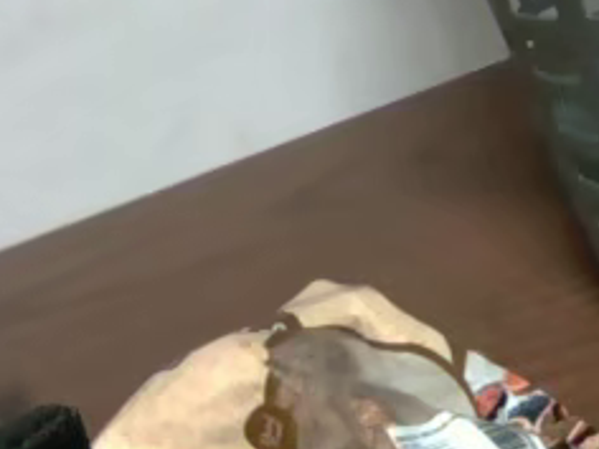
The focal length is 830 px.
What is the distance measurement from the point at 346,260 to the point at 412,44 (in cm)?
21.3

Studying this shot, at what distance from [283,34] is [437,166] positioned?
0.534ft

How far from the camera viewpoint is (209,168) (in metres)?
0.654

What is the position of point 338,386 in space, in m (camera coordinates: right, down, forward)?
(0.017, 0.062, 0.326)

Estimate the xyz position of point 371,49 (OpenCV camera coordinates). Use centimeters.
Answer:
(5.5, -13.1, 61.4)

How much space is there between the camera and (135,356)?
483 mm

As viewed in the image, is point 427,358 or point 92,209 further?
point 92,209

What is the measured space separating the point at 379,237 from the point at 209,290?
0.104 metres

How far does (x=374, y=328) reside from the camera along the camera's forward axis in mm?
405

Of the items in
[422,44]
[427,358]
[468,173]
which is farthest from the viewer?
[422,44]

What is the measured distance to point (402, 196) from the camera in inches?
20.16

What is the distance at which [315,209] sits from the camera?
0.539 m

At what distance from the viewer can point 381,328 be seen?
403 mm

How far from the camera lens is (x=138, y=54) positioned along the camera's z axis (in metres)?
0.611

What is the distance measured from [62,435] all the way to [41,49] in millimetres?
549

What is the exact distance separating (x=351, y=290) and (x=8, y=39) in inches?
12.53

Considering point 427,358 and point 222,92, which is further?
point 222,92

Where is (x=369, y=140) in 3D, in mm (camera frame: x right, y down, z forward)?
(51, -60, 590)

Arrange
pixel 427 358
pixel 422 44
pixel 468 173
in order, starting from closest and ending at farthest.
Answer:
1. pixel 427 358
2. pixel 468 173
3. pixel 422 44

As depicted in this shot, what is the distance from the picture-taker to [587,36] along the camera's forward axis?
0.725 feet

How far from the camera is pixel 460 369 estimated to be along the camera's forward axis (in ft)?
1.182

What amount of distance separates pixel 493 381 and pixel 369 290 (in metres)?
0.107

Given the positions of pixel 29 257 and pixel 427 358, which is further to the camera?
pixel 29 257
